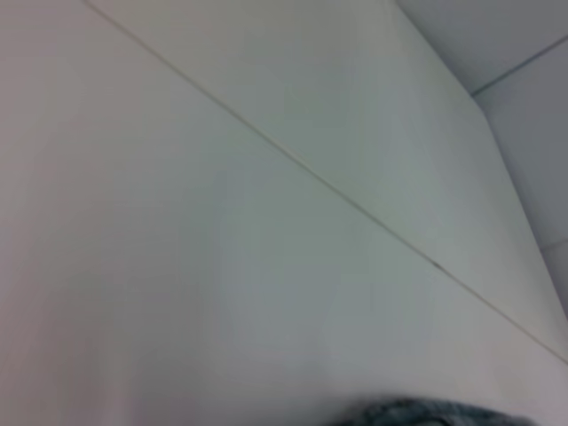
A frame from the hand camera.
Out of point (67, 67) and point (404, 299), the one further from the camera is point (404, 299).
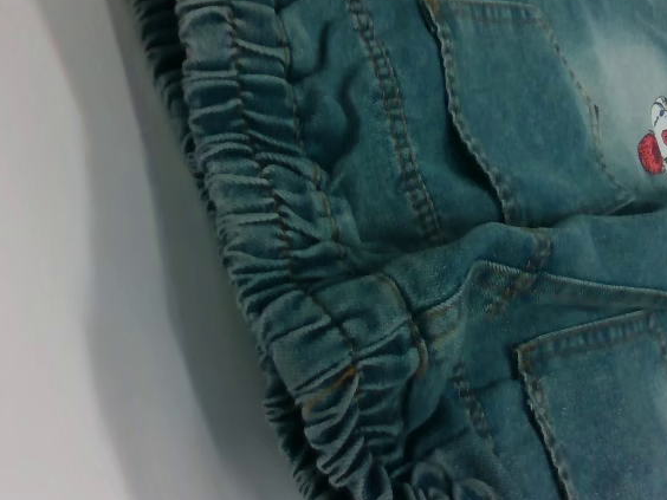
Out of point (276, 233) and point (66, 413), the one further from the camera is point (276, 233).
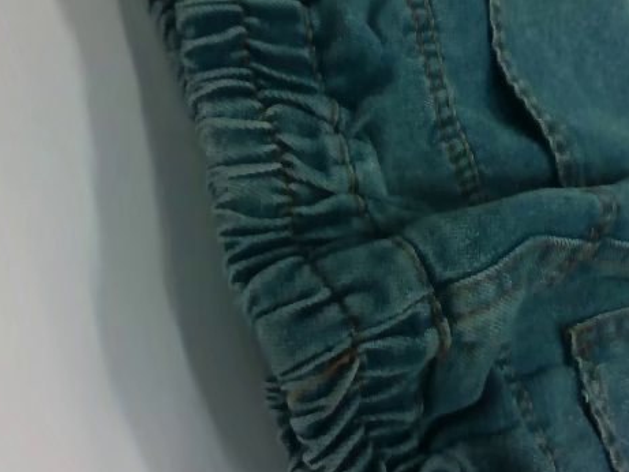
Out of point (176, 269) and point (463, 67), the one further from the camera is point (463, 67).
